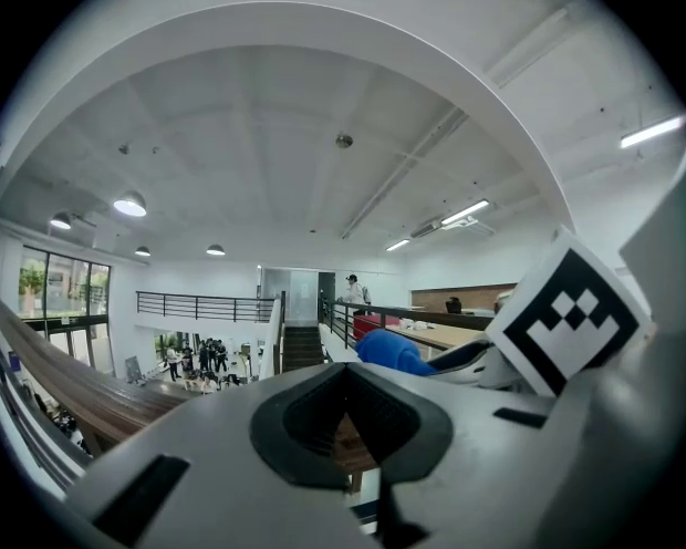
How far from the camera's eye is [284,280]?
7.602 meters

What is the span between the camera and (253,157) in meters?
2.616

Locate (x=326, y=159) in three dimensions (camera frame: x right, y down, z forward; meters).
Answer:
(-0.305, -2.189, 2.828)

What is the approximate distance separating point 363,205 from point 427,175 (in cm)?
193.5

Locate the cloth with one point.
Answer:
[393,352]

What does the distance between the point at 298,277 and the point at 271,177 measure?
5119 mm

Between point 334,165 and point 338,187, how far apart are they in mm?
737

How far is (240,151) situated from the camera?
7.810 ft

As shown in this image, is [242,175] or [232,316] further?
[232,316]

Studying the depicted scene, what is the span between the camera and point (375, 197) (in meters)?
3.652

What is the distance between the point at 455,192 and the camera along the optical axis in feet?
10.266

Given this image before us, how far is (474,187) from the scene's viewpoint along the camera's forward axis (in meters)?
2.812

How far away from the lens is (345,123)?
2023 millimetres

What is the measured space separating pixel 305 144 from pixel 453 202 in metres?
3.536

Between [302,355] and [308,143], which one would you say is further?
[302,355]

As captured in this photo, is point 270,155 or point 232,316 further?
point 232,316

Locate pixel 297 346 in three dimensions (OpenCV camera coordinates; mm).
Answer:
(-1463, 2307, 4944)

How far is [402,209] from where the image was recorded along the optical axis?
4.251 m
